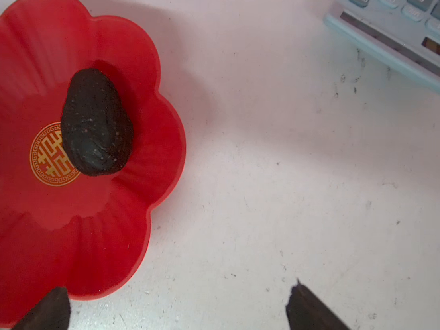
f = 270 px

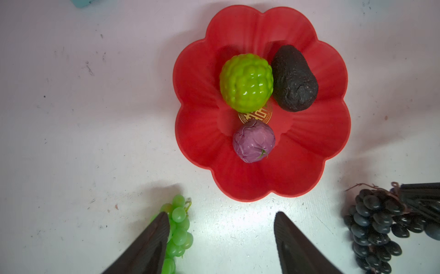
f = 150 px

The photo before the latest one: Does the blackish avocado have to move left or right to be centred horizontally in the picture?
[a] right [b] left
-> [a] right
